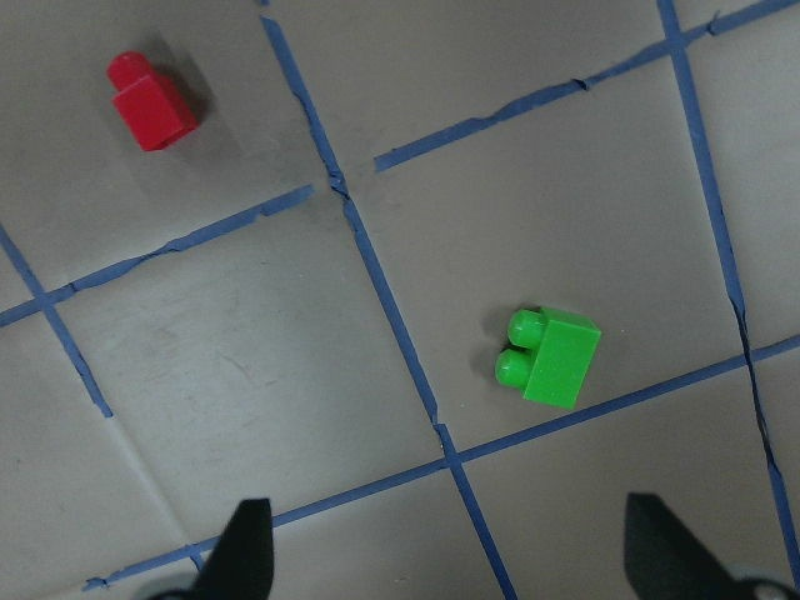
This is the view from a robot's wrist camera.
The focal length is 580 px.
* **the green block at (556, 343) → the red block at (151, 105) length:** 0.305 m
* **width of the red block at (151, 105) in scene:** 0.036 m
